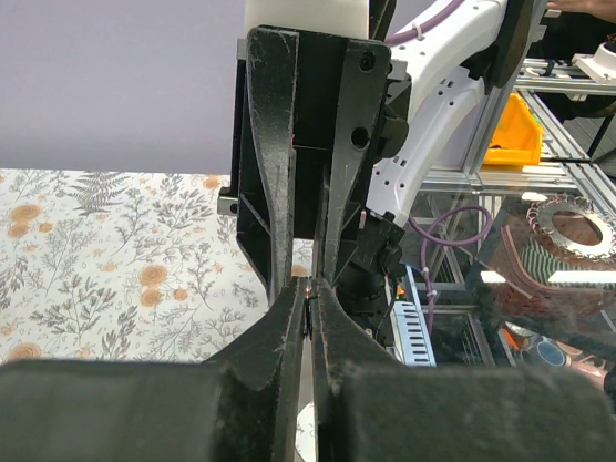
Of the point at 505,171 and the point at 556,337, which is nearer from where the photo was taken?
the point at 556,337

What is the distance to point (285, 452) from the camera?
67 mm

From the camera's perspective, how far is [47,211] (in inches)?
27.66

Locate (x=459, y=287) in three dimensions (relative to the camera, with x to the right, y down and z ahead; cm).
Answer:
(22.5, 8.4, 63.7)

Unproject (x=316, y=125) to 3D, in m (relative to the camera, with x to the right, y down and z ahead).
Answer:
(0.004, -0.047, 0.192)

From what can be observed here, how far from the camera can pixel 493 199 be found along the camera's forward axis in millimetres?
800

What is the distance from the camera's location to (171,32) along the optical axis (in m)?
0.673

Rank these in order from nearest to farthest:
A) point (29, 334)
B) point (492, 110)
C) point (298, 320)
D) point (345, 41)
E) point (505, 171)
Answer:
point (298, 320)
point (345, 41)
point (29, 334)
point (492, 110)
point (505, 171)

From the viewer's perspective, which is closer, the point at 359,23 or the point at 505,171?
the point at 359,23

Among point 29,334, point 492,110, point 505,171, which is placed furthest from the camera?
point 505,171

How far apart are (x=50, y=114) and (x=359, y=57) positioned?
76.3 centimetres

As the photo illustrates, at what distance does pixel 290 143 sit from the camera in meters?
0.179

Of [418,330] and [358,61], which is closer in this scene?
[358,61]

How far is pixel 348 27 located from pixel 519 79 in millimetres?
1187

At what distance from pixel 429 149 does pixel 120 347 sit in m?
0.446

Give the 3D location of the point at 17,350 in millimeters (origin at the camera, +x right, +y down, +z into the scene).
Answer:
(-355, 146, 523)

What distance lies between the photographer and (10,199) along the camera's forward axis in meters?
0.718

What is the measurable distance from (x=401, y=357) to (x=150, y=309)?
33.6 cm

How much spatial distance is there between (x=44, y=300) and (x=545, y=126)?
1.092m

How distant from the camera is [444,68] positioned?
1.312 feet

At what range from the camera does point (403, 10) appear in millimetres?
675

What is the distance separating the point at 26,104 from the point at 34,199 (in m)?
0.173

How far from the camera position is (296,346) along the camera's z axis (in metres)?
0.095
